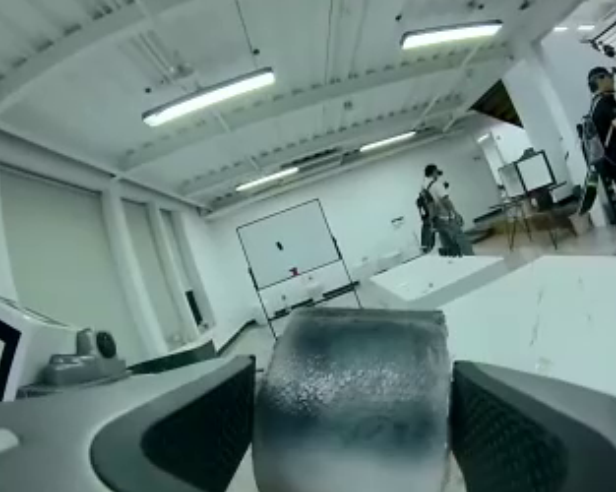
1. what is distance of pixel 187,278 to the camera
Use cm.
522 cm
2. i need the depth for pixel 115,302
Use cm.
330 cm
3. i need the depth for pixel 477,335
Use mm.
647 mm
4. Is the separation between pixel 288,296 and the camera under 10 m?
yep
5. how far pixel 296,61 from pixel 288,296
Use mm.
3750 mm
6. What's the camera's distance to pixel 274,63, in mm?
2690 mm
